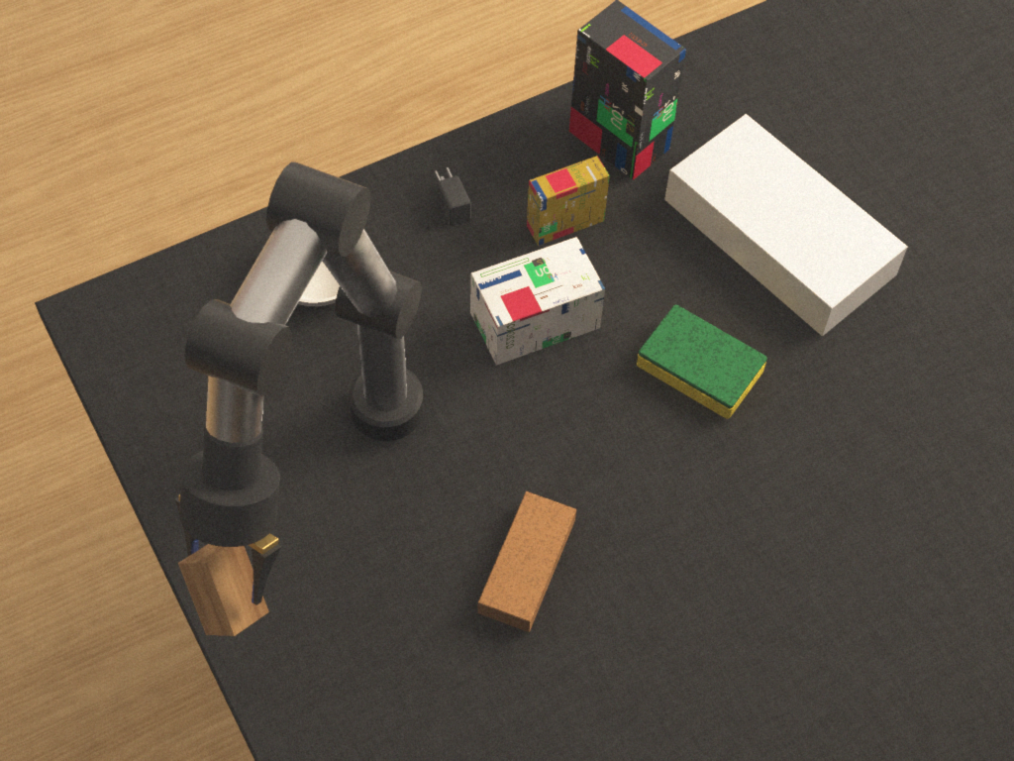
Which is farther from the spot the photo was taken from, the block located at (222, 589) or the box located at (784, 224)?
the box

Of the surface at (52, 561) and the surface at (417, 408), which sits deeper in the scene?
the surface at (52, 561)

Where along the depth axis is the surface at (631, 552), counting from the camera? Round it.
about 1.6 meters

Depth estimate for the surface at (811, 282), please. Round it.
about 1.7 meters

Under 2.6 meters from the camera, the surface at (220, 593)?
yep

How far does the surface at (732, 342) lie from the point of view of this shot? Round it.
about 1.7 meters

